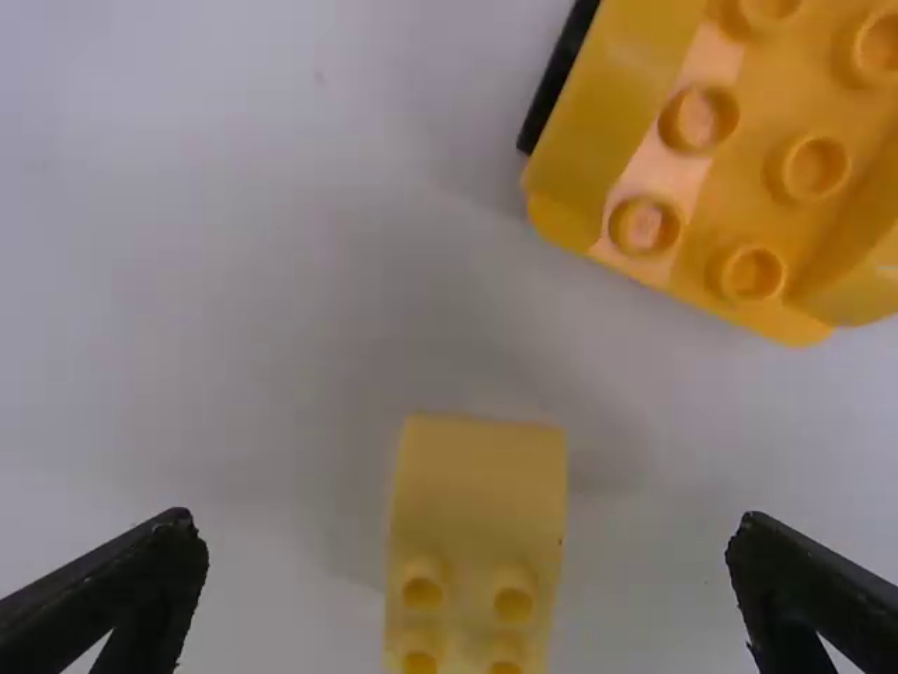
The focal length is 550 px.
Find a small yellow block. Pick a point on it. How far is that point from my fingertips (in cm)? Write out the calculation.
Where the fingertips would meet: at (463, 541), depth ≈ 9.5 cm
Small yellow block: at (481, 485), depth ≈ 9.4 cm
Ahead = object depth - fingertip depth = 9.4 - 9.5 = -0.1 cm
Right of the fingertips ≈ 0.3 cm
Down from the fingertips ≈ -1.0 cm
Straight-line distance = √(ahead² + right² + down²) = √((-0.1)² + 0.3² + (-1.0)²) = 1.0 cm
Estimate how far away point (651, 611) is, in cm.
12.4
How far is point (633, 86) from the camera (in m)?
0.065
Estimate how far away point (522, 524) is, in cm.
9.3
